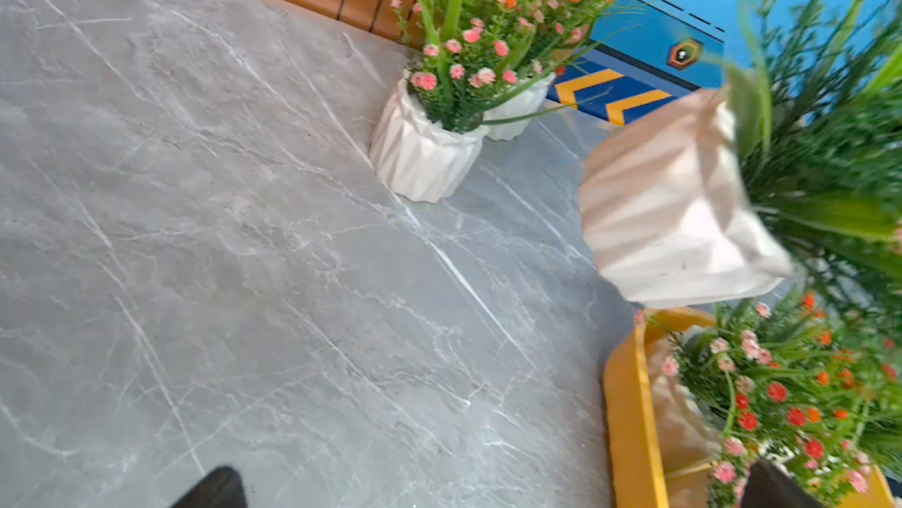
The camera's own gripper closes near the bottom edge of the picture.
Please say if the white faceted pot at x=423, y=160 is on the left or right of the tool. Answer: Left.
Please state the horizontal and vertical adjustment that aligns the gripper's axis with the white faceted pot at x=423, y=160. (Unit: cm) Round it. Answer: Left: 6cm, then down: 7cm.
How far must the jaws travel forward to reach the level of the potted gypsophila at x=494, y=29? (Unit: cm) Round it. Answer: 32cm.
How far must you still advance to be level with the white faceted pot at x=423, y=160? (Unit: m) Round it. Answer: 0.33m.
